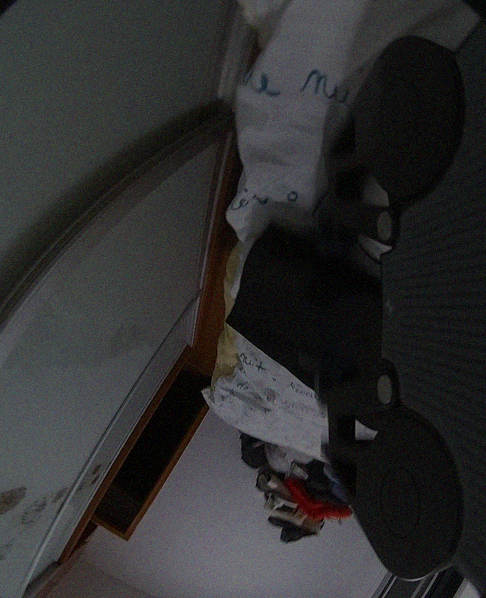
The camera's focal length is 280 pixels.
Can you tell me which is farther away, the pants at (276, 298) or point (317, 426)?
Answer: point (317, 426)
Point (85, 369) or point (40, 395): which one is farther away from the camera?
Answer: point (85, 369)
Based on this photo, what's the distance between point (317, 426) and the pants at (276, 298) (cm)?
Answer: 33.4 cm
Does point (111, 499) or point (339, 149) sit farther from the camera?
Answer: point (111, 499)
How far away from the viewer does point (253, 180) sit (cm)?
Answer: 12.5 cm
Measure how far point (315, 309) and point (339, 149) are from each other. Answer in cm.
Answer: 9.0 cm
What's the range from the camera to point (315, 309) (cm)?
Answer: 14.3 cm
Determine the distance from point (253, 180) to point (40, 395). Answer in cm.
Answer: 47.5 cm
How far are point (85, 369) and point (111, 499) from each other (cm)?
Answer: 278.3 cm
